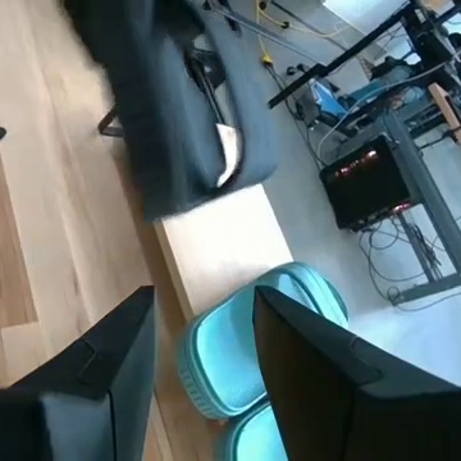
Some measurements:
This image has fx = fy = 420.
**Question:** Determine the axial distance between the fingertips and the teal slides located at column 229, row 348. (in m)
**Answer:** 0.178 metres.

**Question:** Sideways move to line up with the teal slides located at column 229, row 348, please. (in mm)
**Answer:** Right 36 millimetres.

